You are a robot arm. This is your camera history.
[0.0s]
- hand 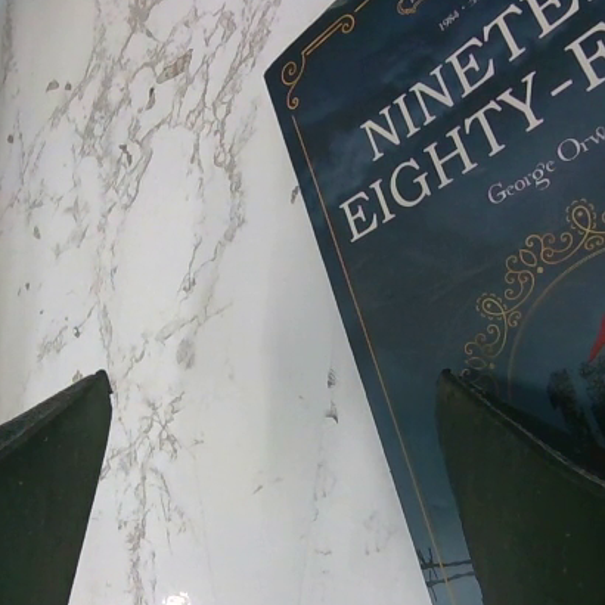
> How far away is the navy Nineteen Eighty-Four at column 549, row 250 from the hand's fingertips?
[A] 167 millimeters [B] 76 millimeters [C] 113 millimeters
[B]
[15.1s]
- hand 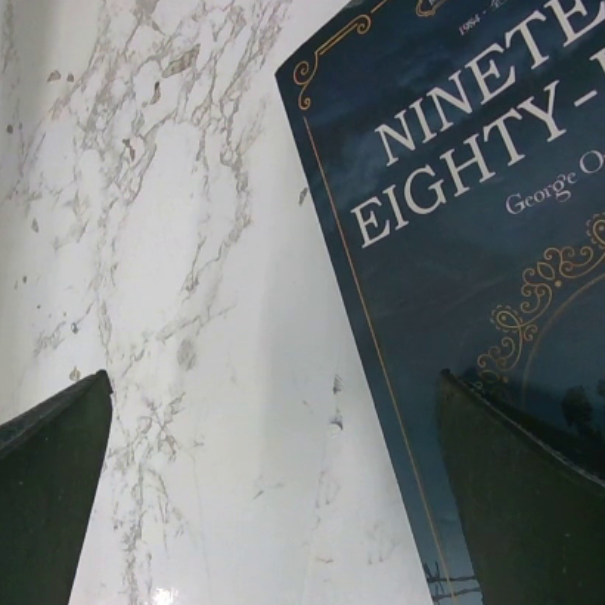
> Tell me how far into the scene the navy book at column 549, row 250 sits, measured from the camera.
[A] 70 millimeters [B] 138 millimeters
[B]
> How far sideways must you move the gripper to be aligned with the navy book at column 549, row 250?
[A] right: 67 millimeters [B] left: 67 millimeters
[A]
